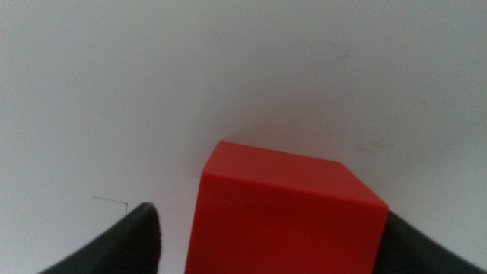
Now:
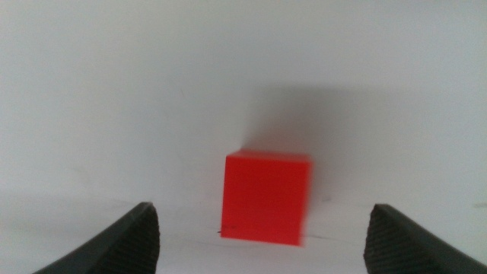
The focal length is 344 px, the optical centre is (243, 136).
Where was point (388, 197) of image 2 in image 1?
out of view
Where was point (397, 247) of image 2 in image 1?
on the gripper
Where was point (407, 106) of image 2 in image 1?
out of view
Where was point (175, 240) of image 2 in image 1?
out of view
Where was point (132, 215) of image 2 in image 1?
on the gripper
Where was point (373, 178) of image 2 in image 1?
out of view
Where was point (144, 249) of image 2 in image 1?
on the gripper
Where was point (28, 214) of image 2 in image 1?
out of view
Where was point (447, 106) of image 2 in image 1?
out of view
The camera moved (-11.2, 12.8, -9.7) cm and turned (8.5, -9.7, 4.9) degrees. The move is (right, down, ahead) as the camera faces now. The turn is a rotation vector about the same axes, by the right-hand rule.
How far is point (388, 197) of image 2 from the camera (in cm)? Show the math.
Same point in image 1: out of view, so can't triangulate
Estimated depth ~ 24.4 cm
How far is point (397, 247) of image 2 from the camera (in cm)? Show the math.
Same point in image 1: it moves with the camera, so can't triangulate
Estimated depth ~ 9.7 cm
